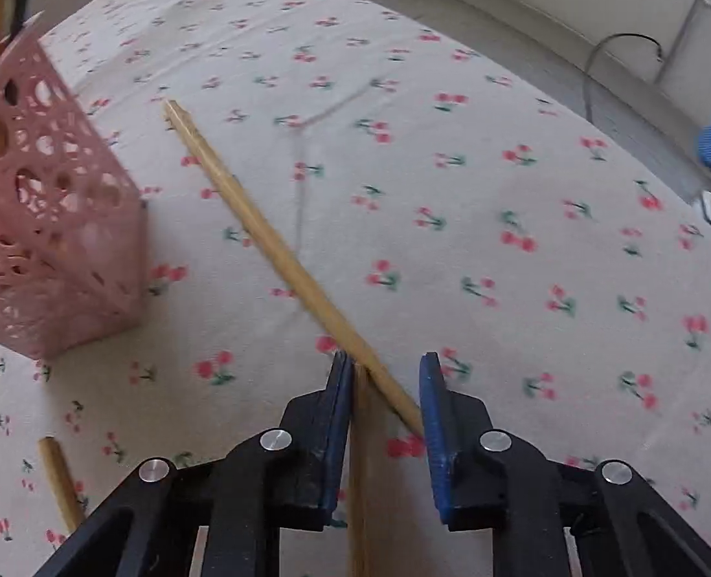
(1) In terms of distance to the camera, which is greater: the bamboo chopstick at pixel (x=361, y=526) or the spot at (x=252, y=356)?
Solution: My answer is the spot at (x=252, y=356).
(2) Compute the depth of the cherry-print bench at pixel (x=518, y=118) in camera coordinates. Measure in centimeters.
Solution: It's 16.9 cm away.
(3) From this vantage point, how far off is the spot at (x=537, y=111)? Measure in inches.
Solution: The depth is 6.7 in.
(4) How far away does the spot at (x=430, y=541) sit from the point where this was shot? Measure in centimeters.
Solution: It's about 10.5 cm away.
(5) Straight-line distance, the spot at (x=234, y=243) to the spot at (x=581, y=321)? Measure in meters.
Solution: About 0.135 m, straight-line.
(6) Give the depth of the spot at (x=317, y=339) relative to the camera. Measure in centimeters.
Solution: Around 13.4 cm.
